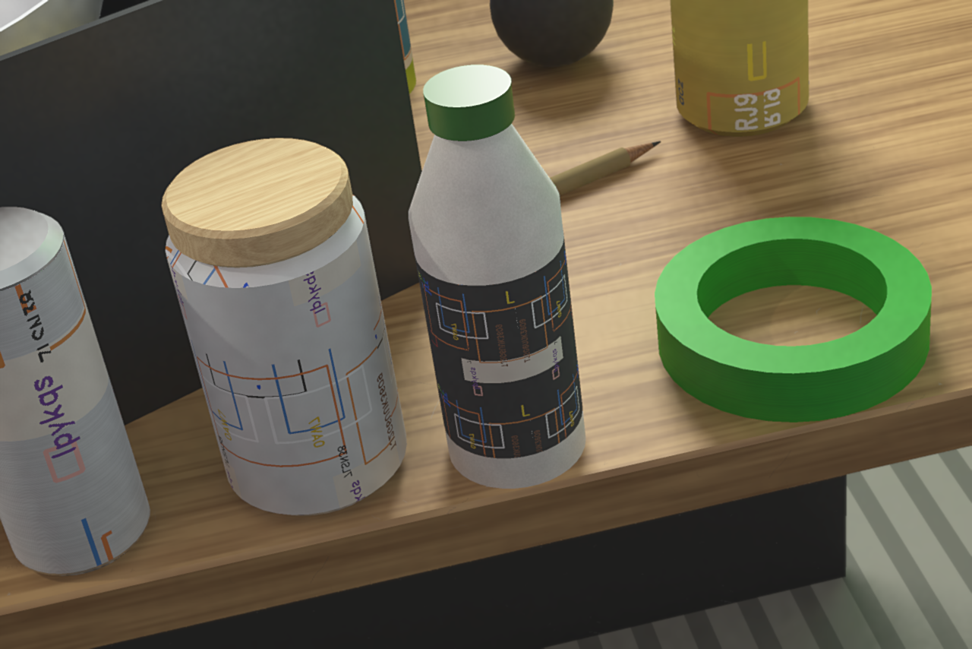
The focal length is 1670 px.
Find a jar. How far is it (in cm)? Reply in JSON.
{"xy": [285, 324], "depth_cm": 57.7}
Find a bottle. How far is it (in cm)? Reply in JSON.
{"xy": [495, 288], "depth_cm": 58.0}
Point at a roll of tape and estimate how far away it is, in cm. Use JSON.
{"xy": [795, 370], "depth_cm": 63.3}
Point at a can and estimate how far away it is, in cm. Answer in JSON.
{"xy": [58, 413], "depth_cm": 58.0}
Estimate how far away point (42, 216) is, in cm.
57.4
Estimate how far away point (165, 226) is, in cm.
66.5
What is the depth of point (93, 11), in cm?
78.0
